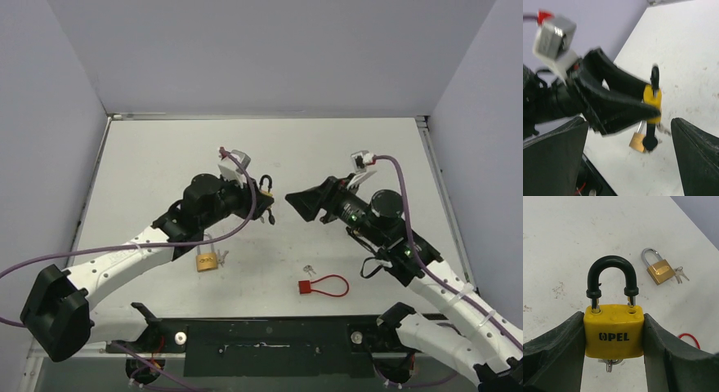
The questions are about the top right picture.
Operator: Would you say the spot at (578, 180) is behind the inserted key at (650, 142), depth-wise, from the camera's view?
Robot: Yes
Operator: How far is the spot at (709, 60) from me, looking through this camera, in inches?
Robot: 18.7
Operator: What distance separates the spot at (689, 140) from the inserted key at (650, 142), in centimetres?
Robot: 15.4
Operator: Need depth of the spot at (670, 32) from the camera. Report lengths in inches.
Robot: 25.6
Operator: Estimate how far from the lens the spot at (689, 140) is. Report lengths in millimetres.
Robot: 102
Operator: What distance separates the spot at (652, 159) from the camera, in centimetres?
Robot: 45.8
